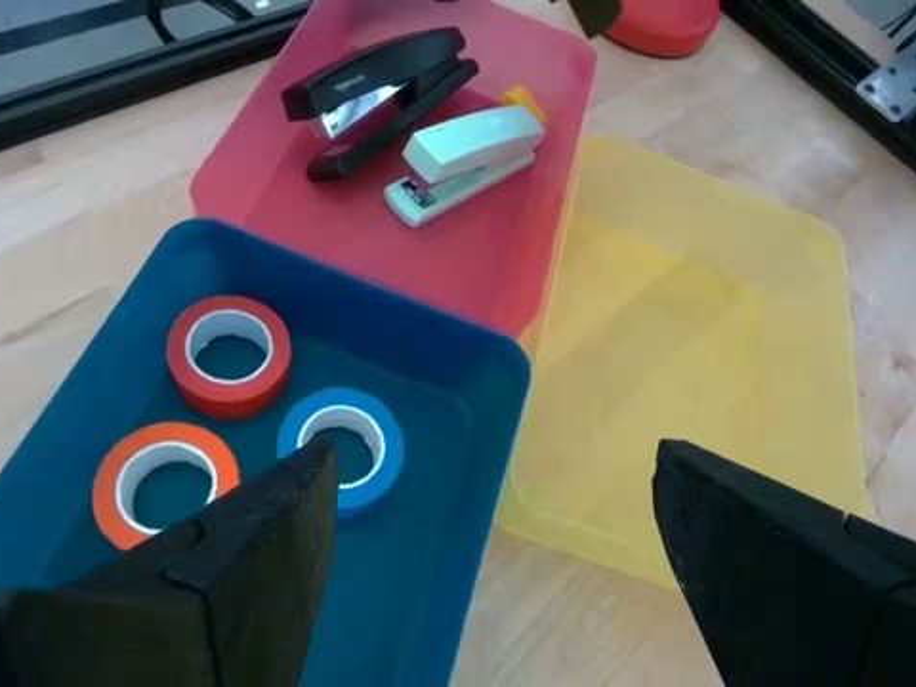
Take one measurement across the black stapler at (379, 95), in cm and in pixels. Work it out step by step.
Physical size: about 5.5 cm
Endpoints: (357, 52), (400, 135)
Size in pixels = sqrt((400 - 357)^2 + (135 - 52)^2) = 93 px
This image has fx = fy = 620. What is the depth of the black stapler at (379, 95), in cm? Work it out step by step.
Depth = focal length * physical size / size in pixels = 620 * 5.5 / 93 = 36.7 cm
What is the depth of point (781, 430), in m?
0.387
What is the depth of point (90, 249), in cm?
34.8
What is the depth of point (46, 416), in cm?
24.4
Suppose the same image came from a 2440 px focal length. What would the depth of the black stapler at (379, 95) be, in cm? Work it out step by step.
Depth = focal length * physical size / size in pixels = 2440 * 5.5 / 93 = 144.3 cm
